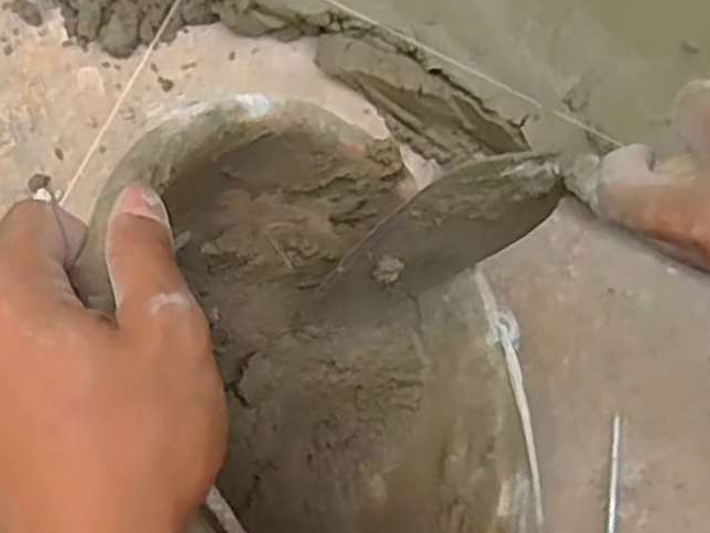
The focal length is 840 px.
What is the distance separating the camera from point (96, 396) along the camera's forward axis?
0.230m

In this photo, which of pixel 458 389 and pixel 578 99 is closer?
pixel 458 389

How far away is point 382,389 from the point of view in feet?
1.533

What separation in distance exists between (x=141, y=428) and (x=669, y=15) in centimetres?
45.0

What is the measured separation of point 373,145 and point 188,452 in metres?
0.226

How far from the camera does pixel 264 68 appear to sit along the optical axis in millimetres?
572

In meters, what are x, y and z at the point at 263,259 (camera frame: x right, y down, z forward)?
(-0.048, -0.003, 0.437)

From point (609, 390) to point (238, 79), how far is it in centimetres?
31.5

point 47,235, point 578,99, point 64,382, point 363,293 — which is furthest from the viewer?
point 578,99

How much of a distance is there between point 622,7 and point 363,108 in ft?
0.553

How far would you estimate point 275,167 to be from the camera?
40.9 cm

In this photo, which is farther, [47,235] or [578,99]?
[578,99]

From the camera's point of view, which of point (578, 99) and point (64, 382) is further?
point (578, 99)

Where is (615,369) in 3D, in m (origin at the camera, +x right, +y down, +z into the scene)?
(0.164, 0.067, 0.537)

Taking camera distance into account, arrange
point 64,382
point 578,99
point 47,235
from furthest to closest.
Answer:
point 578,99
point 47,235
point 64,382

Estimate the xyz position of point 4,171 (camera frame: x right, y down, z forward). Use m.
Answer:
(-0.229, -0.061, 0.545)

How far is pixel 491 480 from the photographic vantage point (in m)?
0.430

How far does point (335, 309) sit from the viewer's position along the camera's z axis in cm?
42.6

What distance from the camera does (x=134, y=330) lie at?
241 mm

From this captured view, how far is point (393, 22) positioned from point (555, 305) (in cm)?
20.2

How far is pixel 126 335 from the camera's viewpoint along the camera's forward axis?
240mm

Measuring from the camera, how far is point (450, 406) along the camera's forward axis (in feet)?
1.521

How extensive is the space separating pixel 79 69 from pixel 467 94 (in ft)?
0.832
